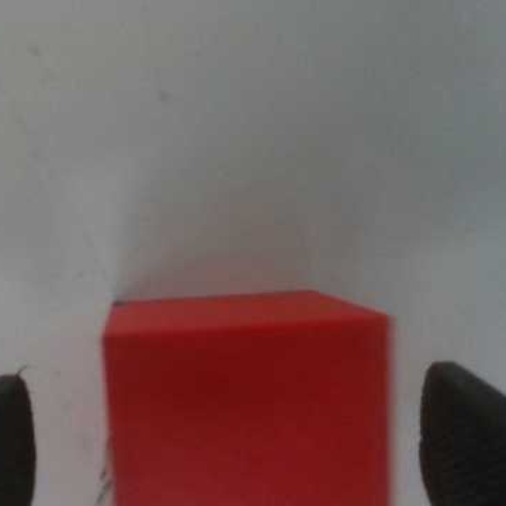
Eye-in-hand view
Q1. How do I reposition the tool tip sideways and up or down so it's aimed at the red cube at pixel (249, 373)?
A1. right by 0.3 centimetres, up by 0.7 centimetres

